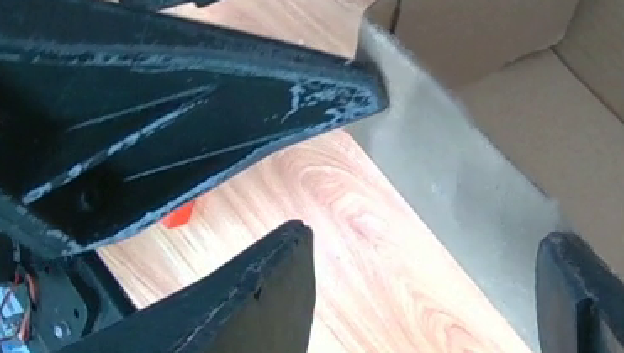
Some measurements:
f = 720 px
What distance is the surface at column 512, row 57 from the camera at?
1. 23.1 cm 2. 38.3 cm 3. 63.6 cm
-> 1.
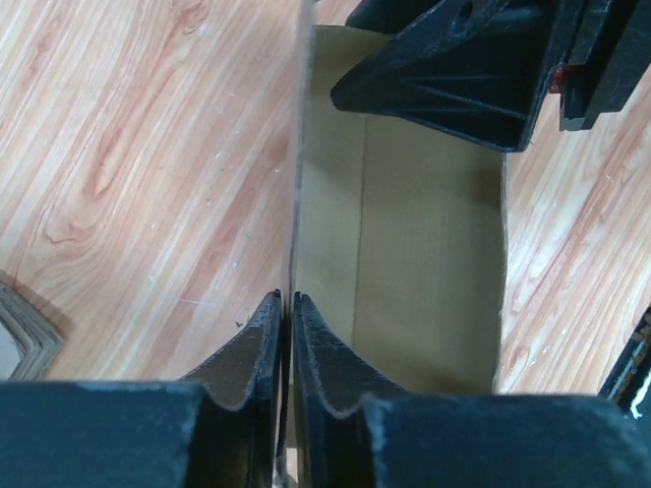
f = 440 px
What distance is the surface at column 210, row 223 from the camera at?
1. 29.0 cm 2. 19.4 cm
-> 1.
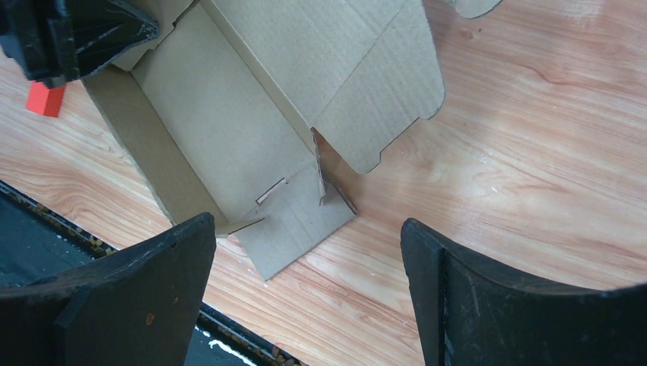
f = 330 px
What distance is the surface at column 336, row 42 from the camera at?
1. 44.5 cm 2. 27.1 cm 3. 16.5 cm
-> 3.
